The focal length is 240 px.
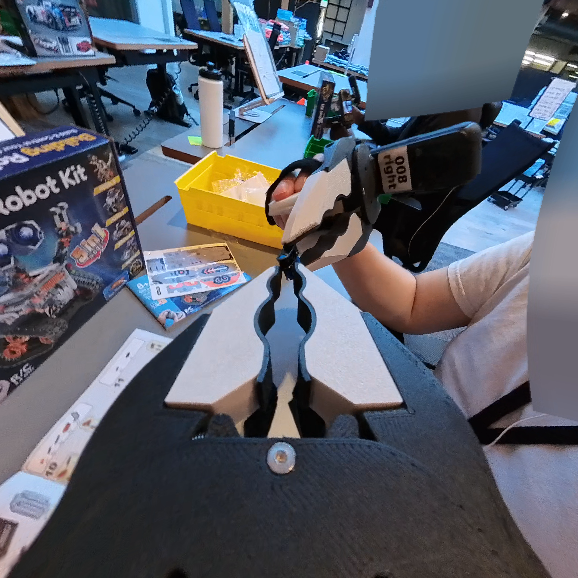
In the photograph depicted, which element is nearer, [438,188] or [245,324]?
[245,324]

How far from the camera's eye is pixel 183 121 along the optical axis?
2.904 meters

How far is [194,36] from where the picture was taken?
336.6 cm

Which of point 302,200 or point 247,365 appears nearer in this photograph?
point 247,365

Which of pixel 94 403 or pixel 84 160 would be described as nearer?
pixel 84 160

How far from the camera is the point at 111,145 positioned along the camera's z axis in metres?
0.303

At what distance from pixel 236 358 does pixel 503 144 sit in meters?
1.459

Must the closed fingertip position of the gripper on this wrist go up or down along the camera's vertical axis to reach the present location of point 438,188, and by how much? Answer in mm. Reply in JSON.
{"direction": "up", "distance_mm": 73}

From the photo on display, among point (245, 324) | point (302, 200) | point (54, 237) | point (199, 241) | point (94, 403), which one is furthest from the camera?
point (199, 241)

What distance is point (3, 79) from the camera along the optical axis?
1222 millimetres

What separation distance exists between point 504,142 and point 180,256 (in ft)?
4.452

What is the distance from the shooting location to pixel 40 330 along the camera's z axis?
0.297 m

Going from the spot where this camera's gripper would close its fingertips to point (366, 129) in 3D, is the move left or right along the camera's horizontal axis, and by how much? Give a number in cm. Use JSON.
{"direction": "right", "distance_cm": 34.2}

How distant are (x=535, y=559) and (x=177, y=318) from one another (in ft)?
1.381

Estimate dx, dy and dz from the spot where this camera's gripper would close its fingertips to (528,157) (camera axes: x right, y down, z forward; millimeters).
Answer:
(842, -446, 698)

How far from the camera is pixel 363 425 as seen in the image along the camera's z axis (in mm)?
61

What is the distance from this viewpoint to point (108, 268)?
1.211 feet

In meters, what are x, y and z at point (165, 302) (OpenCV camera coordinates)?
(-0.211, 0.022, 0.414)

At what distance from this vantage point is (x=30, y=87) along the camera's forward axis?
50.97 inches

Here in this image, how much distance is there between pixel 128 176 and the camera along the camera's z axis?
661 mm

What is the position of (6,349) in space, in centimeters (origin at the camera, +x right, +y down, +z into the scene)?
(-31.1, 6.7, 26.7)

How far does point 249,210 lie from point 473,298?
42.3 centimetres

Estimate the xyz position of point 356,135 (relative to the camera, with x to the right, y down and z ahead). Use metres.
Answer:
(0.340, -0.772, 1.216)

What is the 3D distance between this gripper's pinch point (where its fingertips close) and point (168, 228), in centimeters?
50.1

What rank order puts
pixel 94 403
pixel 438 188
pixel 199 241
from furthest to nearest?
pixel 199 241
pixel 94 403
pixel 438 188

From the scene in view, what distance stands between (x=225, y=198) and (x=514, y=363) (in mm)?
521

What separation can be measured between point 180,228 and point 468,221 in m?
3.206
